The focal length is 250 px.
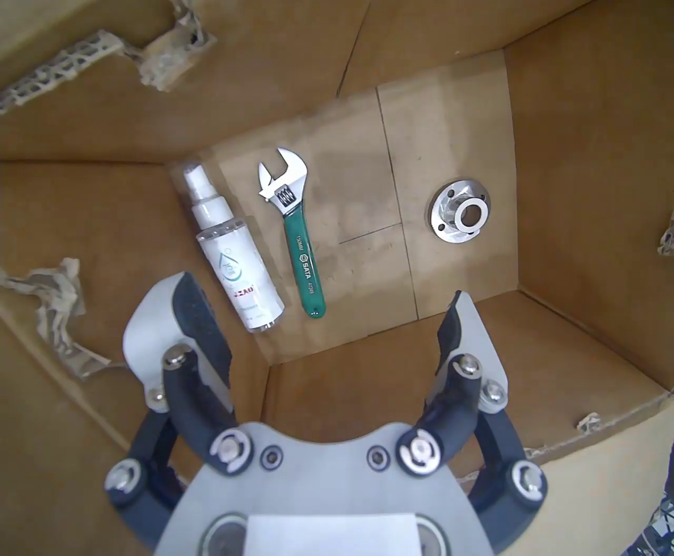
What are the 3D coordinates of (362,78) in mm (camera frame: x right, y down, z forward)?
(22, -134, 161)

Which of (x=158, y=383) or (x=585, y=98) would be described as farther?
(x=585, y=98)

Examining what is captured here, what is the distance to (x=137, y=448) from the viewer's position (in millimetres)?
69

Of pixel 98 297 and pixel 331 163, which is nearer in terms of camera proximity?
pixel 98 297

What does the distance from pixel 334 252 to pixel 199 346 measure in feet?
0.56

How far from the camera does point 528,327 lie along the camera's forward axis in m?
0.23

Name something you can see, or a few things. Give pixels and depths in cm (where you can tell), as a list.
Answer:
- green-handled adjustable wrench (294,243): 22.7 cm
- clear spray bottle (235,257)
- metal flange (461,209): 22.3 cm

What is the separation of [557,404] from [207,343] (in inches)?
8.84

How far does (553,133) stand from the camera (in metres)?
0.18

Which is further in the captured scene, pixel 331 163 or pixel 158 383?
pixel 331 163

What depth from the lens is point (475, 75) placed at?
0.20m

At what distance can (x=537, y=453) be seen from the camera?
0.14m

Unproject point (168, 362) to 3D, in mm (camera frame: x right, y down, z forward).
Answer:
(-49, 25, 75)

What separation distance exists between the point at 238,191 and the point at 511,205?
258 millimetres

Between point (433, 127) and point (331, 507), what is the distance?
25.4 centimetres

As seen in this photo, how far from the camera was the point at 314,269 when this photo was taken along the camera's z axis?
0.785ft

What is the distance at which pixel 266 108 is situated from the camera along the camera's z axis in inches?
6.13

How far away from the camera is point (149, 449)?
6.8 centimetres
